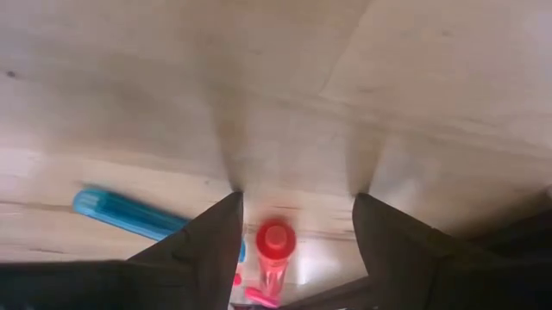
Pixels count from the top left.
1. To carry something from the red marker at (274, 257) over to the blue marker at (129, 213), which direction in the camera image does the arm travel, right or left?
left
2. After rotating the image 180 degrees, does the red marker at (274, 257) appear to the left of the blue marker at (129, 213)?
yes
